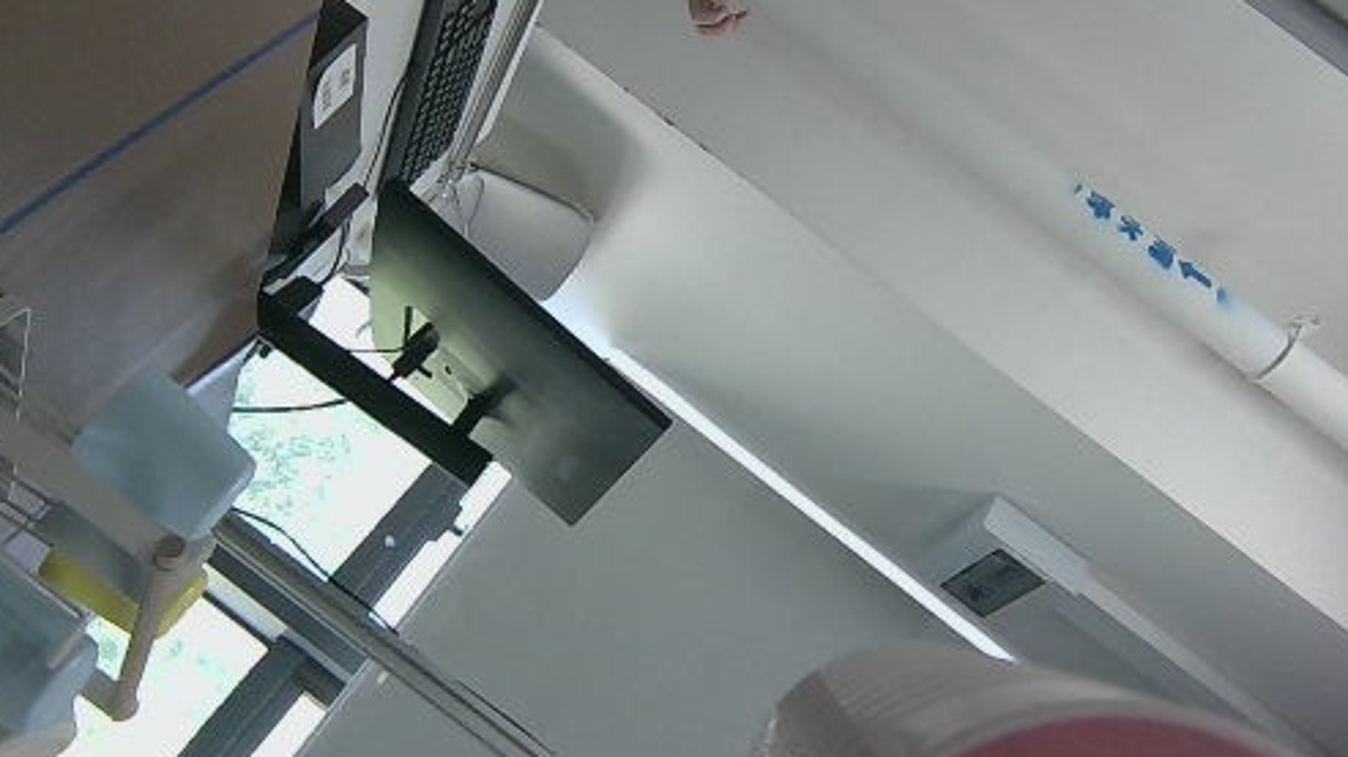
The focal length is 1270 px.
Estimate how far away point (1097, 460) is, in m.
2.447
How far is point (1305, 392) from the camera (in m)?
2.500
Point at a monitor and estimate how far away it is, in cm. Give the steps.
Pixel: (490, 362)
Opposite edges: (370, 255), (621, 475)
Span in pixels = sqrt((621 - 370)^2 + (475 - 255)^2) = 334 px
Physical span ≈ 31.6 cm
Distance from the camera = focal length * physical span / span in pixels = 1270 * 31.6 / 334 = 120.2 cm
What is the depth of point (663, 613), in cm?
284.6
